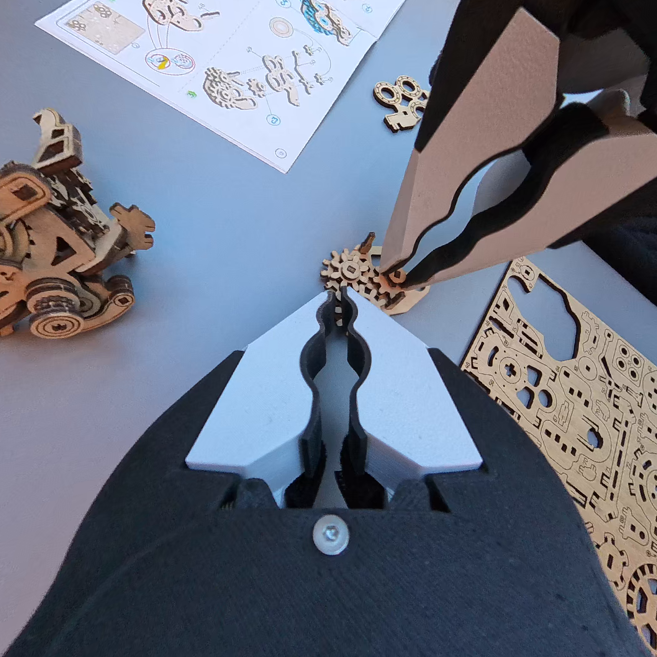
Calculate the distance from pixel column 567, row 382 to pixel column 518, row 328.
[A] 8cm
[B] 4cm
[B]
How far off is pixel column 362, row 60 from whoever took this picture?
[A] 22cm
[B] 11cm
[A]
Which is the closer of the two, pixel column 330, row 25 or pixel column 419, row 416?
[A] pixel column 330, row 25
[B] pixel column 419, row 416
[B]
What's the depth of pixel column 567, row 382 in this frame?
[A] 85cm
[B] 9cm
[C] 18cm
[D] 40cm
[C]
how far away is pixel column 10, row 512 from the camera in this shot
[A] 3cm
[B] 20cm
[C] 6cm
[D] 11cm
[D]
